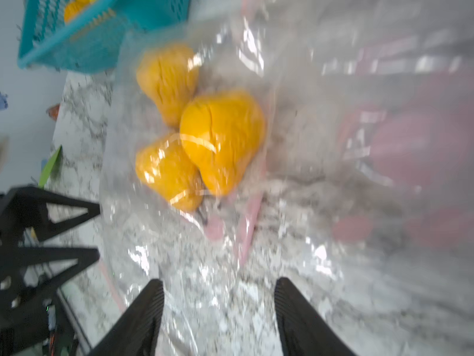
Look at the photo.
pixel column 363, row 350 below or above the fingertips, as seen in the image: below
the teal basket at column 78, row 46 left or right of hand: left
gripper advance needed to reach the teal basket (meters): 0.26
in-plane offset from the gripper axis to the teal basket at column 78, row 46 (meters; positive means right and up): [-0.19, 0.12]
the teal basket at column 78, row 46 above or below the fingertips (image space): above
